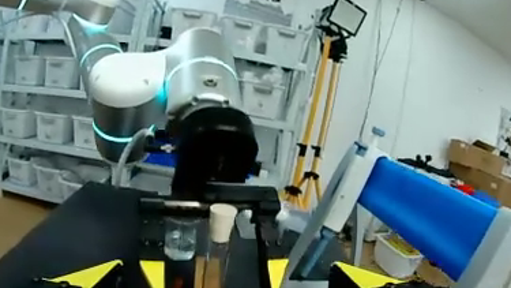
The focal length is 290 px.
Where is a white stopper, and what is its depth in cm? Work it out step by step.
Location: (221, 220)
Opposite edges: (223, 204), (223, 242)
Size in pixels = 242 - 204 = 38 px
Real size: about 3.0 cm
Distance from the camera = focal length * real size / size in pixels = 290 * 3.0 / 38 = 22.9 cm
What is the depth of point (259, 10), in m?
2.216
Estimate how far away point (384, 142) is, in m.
2.574
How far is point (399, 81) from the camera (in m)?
2.439
